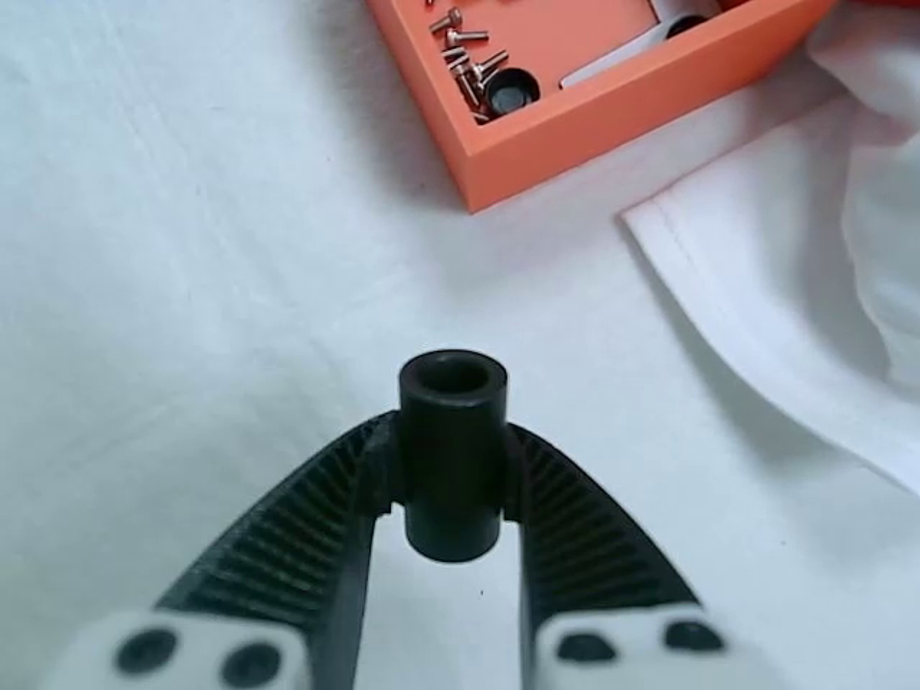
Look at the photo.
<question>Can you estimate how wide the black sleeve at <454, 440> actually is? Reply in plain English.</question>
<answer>Close to 2.1cm.</answer>
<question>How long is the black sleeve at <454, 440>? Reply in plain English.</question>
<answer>Probably 4.4cm.</answer>
